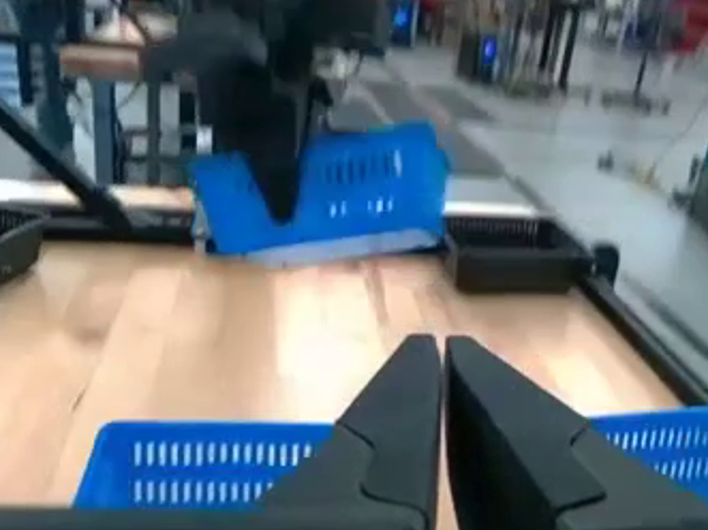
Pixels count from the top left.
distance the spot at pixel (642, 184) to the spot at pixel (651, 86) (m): 1.63
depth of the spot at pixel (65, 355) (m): 0.56
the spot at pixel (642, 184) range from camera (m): 4.45
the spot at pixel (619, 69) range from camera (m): 5.66
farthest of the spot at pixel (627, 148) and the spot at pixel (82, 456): spot at pixel (627, 148)
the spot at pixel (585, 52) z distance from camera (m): 5.72
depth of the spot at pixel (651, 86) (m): 5.63
